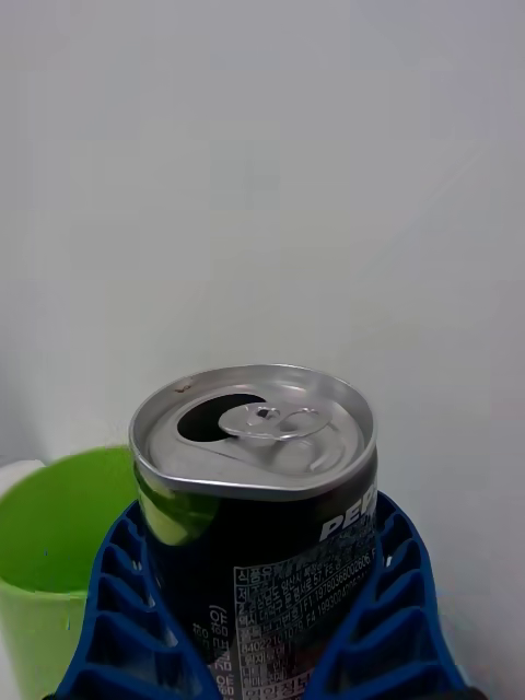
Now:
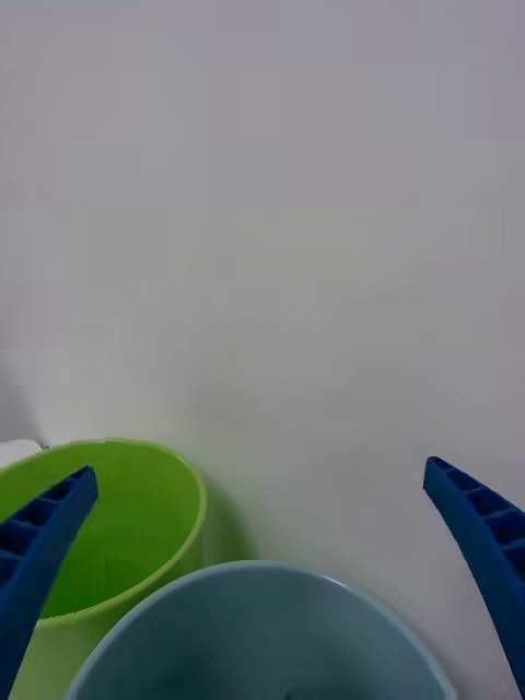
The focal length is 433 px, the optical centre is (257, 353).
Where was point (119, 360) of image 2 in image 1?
[125, 375]
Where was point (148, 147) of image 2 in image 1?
[154, 182]
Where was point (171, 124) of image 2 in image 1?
[176, 163]
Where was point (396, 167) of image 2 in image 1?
[367, 199]
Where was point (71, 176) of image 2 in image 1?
[80, 208]
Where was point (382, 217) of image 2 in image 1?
[358, 238]
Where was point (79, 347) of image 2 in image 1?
[84, 365]
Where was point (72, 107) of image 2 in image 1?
[83, 148]
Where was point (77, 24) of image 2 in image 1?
[89, 79]
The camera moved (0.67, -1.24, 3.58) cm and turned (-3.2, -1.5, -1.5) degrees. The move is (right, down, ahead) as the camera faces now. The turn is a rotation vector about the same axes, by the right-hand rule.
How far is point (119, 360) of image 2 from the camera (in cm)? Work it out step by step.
In image 1: (125, 375)
Lens distortion: small
Corrected for the turn = (125, 375) rotated by (3.2, 1.5, 1.5) degrees = (137, 347)
Shift in x = 137 - 119 = 18 px
Pixels from centre = 137 - 257 = -120 px
Depth = (focal length · move right - pixels from centre · move ahead) / shift = (433 · 0.67 - (-120) · 3.58) / 18 = (290.11 - (-429.6)) / 18 = 719.71 / 18 = 40.0 cm
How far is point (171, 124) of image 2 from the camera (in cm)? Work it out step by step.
In image 1: (176, 163)
Lens distortion: small
Corrected for the turn = (176, 163) rotated by (3.2, 1.5, 1.5) degrees = (191, 132)
Shift in x = 191 - 171 = 20 px
Pixels from centre = 191 - 257 = -66 px
Depth = (focal length · move right - pixels from centre · move ahead) / shift = (433 · 0.67 - (-66) · 3.58) / 20 = (290.11 - (-236.28)) / 20 = 526.39 / 20 = 26.3 cm
